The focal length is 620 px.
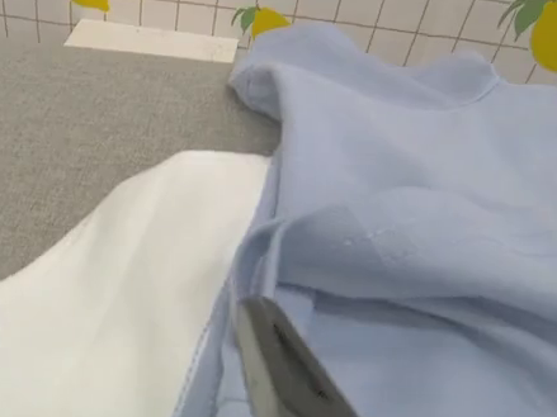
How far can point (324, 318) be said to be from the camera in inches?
8.18

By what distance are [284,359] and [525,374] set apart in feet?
0.420

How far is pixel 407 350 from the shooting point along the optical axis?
20.6 centimetres

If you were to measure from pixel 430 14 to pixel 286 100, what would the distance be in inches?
25.52

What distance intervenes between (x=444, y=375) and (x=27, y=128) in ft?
0.655

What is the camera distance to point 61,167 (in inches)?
10.14

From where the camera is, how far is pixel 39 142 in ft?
0.882

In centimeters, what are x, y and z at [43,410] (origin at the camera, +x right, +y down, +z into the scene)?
(-6.6, 5.8, 16.6)

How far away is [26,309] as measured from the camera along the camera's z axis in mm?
190

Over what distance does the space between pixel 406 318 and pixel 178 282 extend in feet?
0.239

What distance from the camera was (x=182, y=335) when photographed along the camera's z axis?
19.4cm

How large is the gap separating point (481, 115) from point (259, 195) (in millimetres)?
151

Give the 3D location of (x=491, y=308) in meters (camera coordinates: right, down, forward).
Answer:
(0.063, 0.031, 0.212)

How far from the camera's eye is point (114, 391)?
0.175m

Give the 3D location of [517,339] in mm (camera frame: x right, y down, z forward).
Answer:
(69, 40, 209)

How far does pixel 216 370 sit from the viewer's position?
0.594ft

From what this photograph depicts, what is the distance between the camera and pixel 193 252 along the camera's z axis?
21.2 cm

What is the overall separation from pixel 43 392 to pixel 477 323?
133 mm
